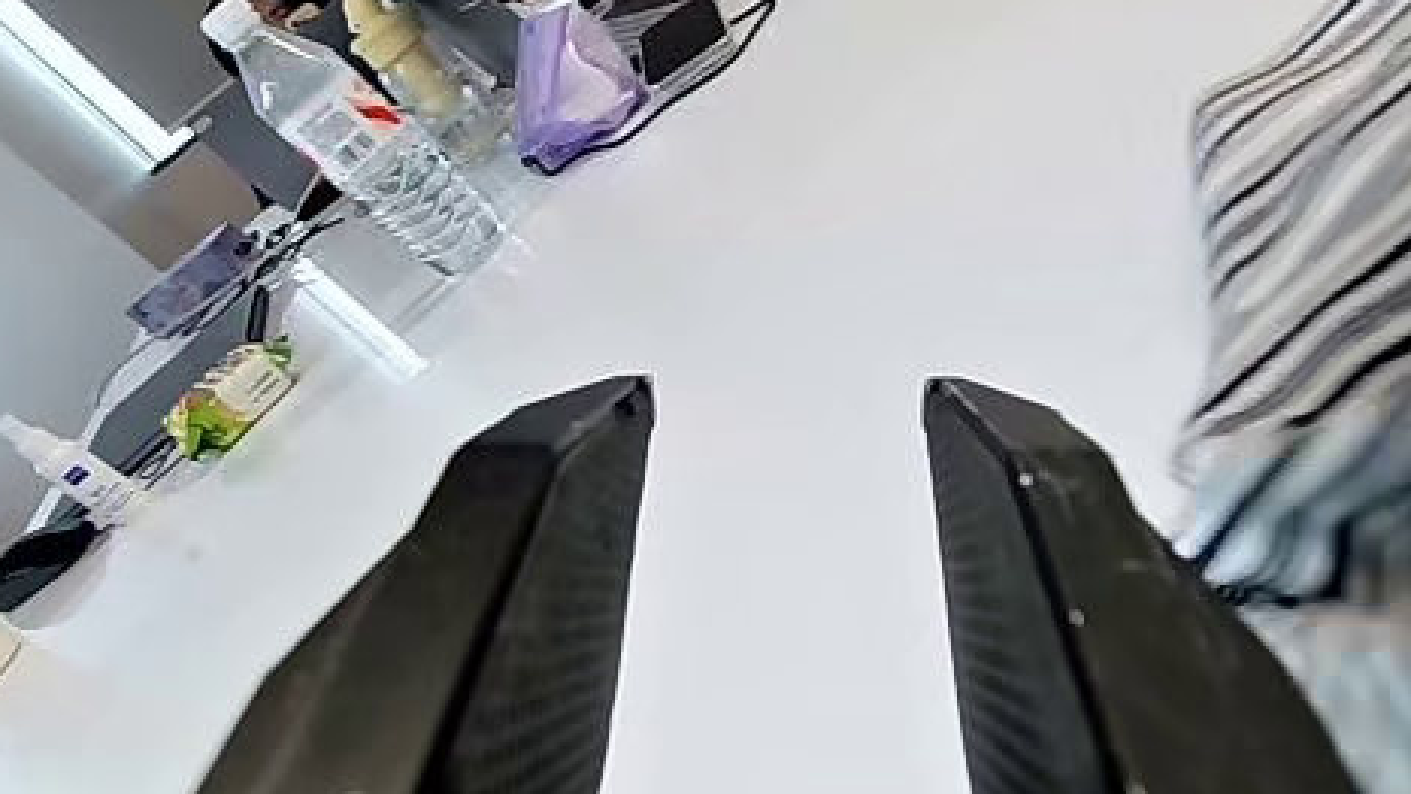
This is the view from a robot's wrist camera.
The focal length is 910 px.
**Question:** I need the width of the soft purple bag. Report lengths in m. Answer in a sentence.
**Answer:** The soft purple bag has a width of 0.097 m.

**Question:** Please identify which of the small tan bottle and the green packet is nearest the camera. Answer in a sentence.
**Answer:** Of the two, the small tan bottle and the green packet, the one nearest the camera is the green packet.

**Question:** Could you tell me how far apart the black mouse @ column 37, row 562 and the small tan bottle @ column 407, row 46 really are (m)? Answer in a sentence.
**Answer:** The direct distance between the black mouse and the small tan bottle works out to 0.518 m.

